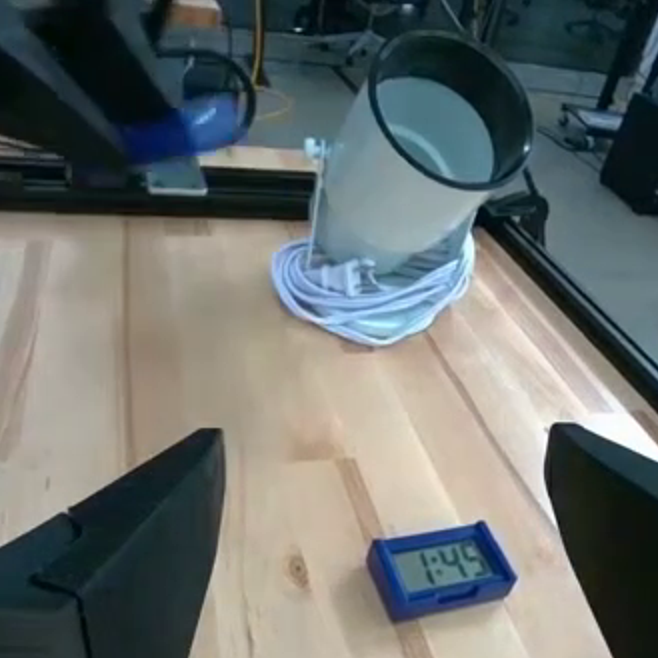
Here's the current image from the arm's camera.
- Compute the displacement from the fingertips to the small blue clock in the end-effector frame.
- Should be 3.5 cm right, 14.7 cm down and 15.2 cm forward.
